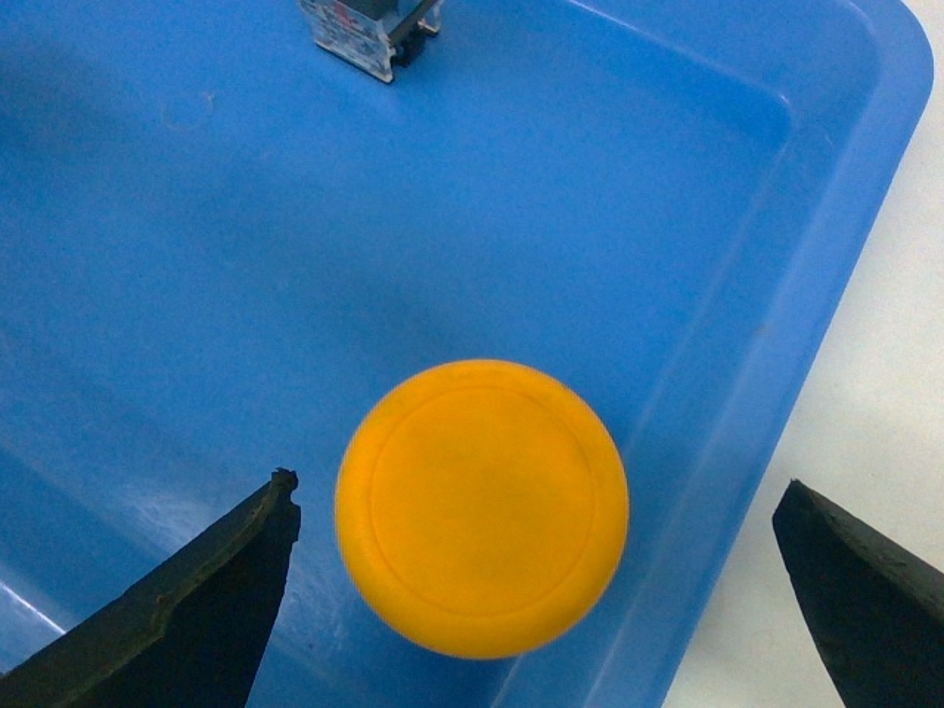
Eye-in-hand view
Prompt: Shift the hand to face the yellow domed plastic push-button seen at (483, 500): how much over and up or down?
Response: Left by 0.009 meters, up by 0.016 meters

